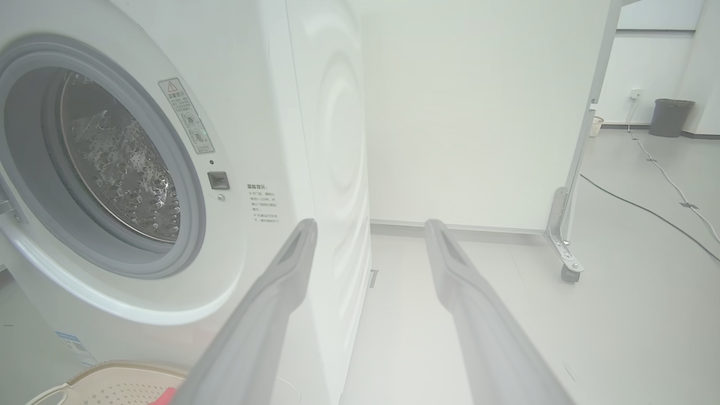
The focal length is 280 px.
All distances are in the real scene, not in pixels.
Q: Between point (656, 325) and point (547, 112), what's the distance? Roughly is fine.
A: 62 centimetres
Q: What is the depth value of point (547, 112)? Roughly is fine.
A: 76 centimetres
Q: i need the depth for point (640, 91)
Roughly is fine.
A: 265 centimetres
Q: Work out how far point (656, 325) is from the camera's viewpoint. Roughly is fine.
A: 64 centimetres
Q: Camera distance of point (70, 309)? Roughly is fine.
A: 49 centimetres
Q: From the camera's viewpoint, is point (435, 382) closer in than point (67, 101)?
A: no
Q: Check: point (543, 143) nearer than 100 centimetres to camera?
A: yes
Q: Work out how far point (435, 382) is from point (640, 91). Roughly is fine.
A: 383 centimetres
